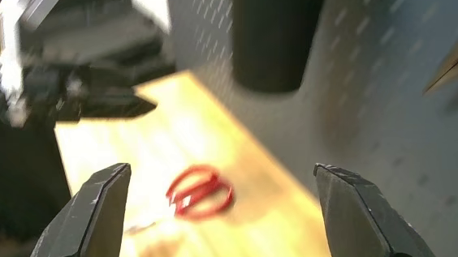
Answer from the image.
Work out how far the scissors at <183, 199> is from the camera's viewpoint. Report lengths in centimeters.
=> 44.8 centimeters.
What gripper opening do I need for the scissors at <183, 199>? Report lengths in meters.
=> 0.082 meters.
